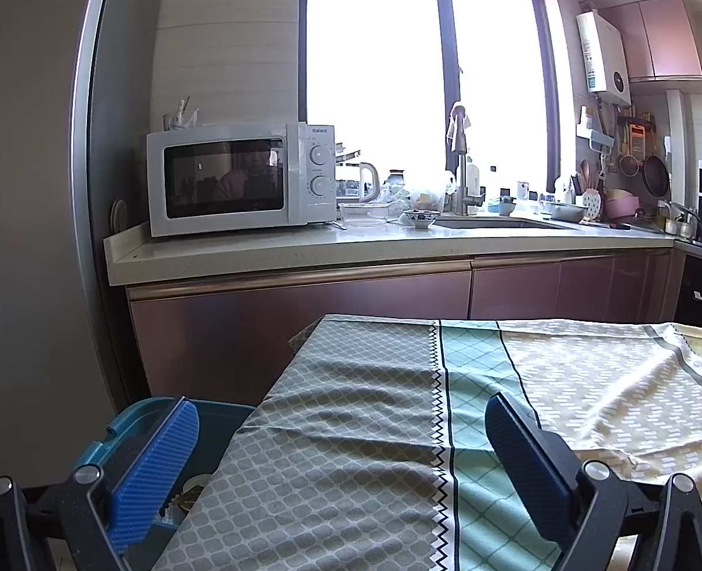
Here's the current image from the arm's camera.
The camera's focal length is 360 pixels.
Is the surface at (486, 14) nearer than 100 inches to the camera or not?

Yes.

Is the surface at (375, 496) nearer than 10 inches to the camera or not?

Yes.

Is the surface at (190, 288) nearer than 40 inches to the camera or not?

Yes.

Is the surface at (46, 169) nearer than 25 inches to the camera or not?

Yes.

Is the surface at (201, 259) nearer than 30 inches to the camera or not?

Yes.

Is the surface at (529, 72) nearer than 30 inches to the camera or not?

No.

